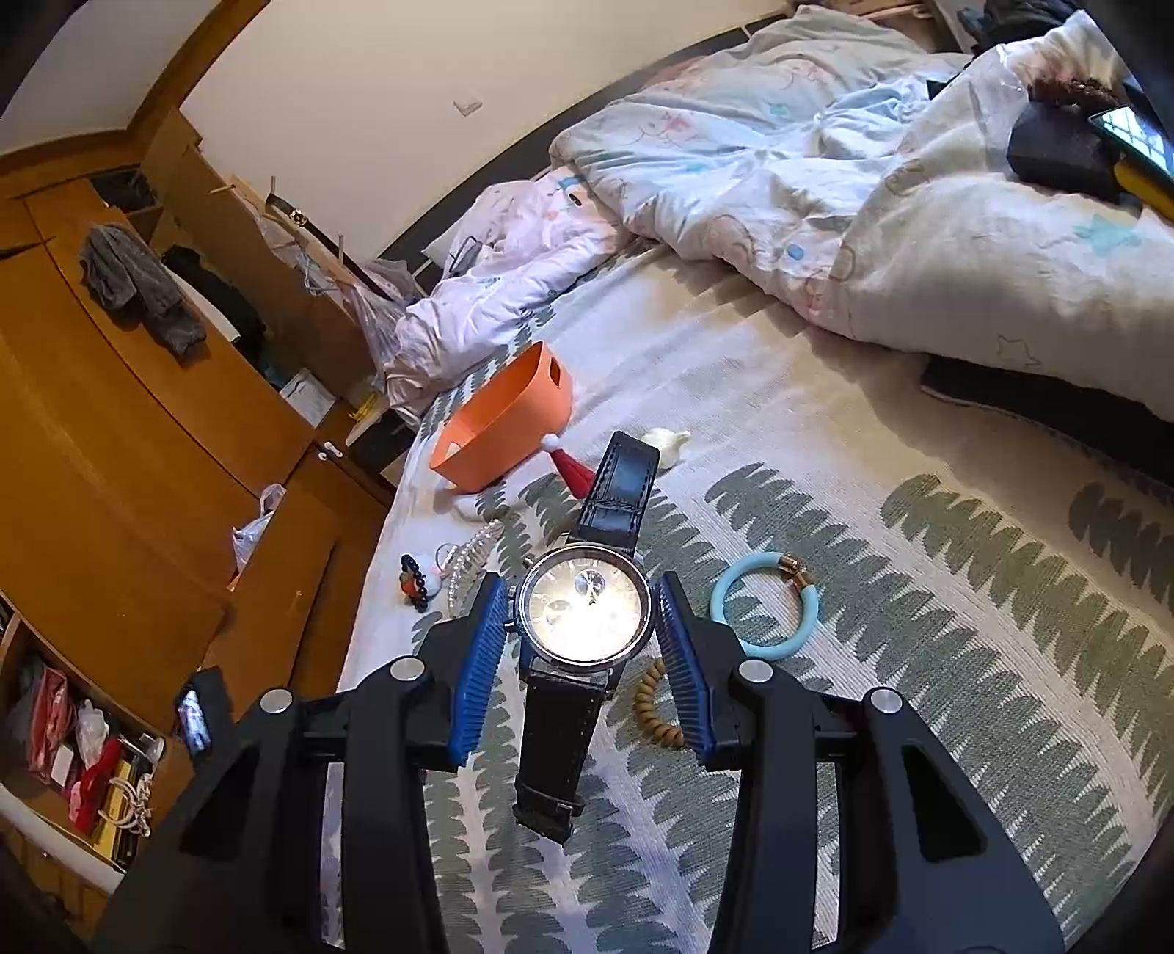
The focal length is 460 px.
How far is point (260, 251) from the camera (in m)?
1.325
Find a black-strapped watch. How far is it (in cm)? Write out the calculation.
Position in the image: (585, 601)
Opposite edges: (513, 607), (634, 654)
Span in the image = √((634 − 513)² + (654 − 607)²) = 130 px
Actual span ≈ 3.2 cm
Distance = focal length × actual span ÷ span in the image = 460 × 3.2 ÷ 130 = 11.3 cm
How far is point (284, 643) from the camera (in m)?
0.867
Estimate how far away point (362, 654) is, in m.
0.468
